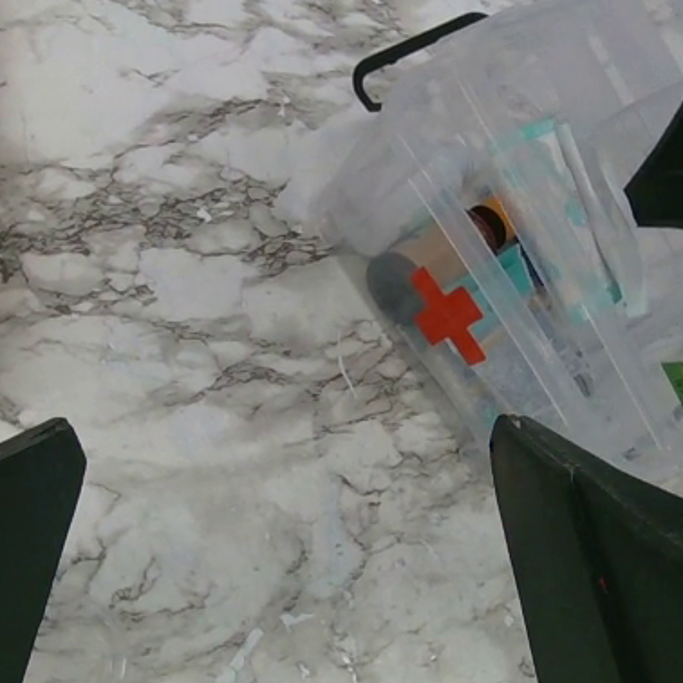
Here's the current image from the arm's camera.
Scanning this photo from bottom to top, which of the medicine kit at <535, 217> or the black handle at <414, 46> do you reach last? the black handle
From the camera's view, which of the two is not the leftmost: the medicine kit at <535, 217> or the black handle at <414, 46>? the medicine kit
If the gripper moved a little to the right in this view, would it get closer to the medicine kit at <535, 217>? yes
